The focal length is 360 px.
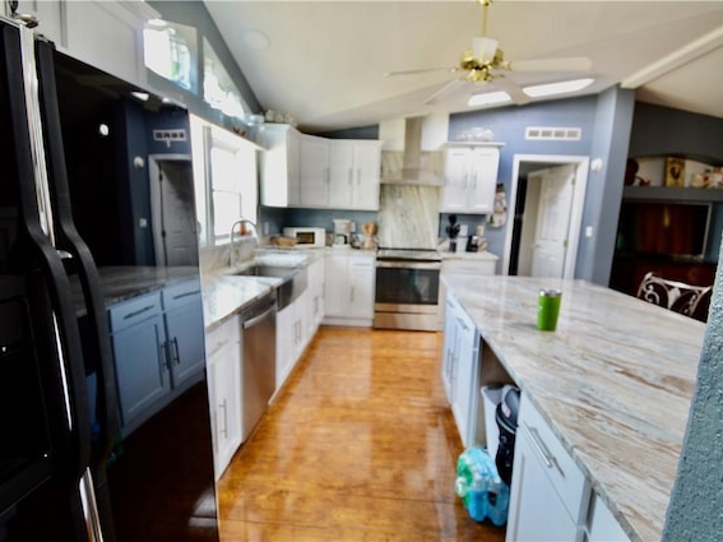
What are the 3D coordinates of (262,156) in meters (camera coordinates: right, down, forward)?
(-1.09, -1.26, 3.90)

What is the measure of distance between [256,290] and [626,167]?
4893 mm

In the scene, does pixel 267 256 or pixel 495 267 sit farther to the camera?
pixel 495 267

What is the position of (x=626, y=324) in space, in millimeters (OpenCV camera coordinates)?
(1245, 252, 1666)

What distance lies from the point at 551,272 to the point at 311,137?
3.64m

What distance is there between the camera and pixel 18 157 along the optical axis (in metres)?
0.53

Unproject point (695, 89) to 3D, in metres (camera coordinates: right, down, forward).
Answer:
(3.57, -1.94, 3.80)

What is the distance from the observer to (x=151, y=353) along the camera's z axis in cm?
82

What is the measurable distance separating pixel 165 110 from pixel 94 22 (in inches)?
27.3

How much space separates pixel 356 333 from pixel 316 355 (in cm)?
77

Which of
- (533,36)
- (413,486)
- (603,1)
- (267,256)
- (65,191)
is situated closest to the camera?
(65,191)

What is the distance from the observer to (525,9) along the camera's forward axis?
90.2 inches

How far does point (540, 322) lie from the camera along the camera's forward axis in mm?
1553

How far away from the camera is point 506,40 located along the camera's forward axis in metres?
2.70

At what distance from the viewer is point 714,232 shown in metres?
4.79

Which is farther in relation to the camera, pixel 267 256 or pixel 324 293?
pixel 324 293

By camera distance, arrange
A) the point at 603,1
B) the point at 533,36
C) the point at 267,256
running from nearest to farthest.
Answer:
the point at 603,1
the point at 533,36
the point at 267,256

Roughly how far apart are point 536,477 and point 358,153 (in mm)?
3899

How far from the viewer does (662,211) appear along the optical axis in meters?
4.79

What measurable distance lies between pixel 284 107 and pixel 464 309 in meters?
3.21

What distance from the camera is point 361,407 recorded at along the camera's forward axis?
2.54m

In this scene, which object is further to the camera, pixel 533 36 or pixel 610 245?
pixel 610 245

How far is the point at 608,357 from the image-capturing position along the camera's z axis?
1.27 m
